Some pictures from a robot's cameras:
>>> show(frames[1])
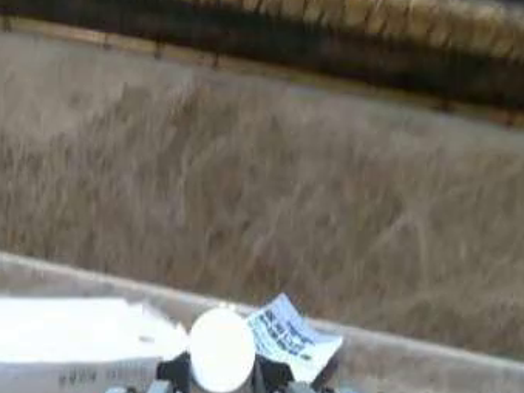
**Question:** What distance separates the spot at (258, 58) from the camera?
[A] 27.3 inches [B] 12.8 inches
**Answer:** B

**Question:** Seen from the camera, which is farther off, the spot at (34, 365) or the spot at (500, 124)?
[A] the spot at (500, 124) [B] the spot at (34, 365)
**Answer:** A

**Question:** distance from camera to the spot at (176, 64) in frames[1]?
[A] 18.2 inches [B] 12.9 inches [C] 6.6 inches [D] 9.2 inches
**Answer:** B

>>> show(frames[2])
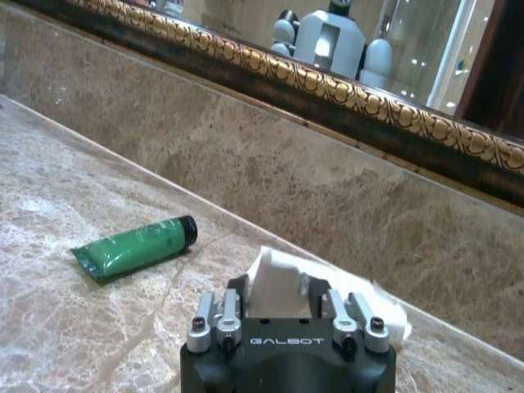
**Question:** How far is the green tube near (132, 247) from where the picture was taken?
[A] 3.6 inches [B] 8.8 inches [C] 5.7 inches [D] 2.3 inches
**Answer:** B

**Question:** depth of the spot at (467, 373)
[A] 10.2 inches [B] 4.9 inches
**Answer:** A

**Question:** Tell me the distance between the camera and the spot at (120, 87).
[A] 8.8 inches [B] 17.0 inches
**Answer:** B

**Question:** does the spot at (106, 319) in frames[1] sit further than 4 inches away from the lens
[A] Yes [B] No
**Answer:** A

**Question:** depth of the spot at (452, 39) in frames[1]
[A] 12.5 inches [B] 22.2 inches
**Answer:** A

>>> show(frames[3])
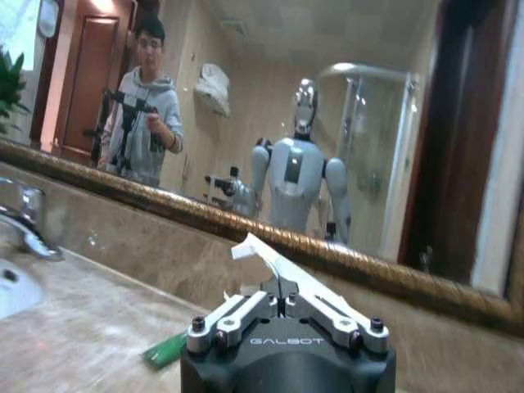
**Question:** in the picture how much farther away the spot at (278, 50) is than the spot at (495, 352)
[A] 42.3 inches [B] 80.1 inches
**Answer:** B

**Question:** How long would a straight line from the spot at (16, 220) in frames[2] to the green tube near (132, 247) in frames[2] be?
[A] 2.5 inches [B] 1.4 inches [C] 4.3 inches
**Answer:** C

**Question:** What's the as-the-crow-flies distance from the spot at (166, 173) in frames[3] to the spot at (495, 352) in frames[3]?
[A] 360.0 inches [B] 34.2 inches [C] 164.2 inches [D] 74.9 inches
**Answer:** D

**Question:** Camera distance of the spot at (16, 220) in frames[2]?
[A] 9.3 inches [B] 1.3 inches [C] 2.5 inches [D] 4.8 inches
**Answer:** A

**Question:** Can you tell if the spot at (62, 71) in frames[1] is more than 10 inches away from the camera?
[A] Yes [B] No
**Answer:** A

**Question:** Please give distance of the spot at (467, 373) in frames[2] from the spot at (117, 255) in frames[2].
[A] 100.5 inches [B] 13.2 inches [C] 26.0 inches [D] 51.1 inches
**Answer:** B

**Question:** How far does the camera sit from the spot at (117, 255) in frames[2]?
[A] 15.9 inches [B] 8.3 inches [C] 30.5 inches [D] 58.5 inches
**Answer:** B

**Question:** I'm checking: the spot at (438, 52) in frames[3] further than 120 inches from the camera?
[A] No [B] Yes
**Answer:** A

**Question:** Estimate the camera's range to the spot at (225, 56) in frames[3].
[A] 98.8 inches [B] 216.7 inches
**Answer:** A

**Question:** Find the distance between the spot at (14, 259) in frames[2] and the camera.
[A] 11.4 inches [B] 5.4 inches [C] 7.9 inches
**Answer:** C

